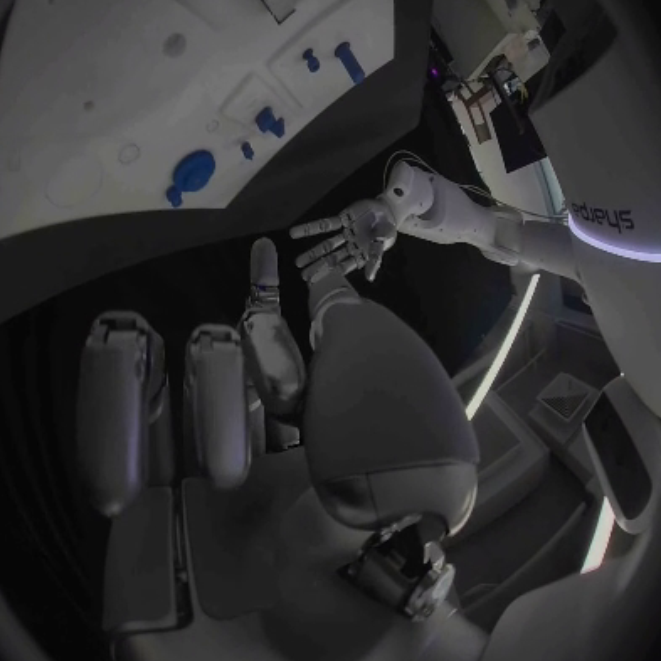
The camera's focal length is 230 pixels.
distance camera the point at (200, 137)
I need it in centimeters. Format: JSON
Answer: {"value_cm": 19.6}
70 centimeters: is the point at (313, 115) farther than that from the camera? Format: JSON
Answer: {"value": false}
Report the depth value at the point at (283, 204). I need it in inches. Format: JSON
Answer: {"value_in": 23.3}
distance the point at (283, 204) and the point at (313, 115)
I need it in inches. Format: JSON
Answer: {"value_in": 12.4}
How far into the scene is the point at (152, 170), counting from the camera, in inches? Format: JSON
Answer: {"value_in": 7.2}
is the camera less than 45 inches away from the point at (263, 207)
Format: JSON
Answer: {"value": true}
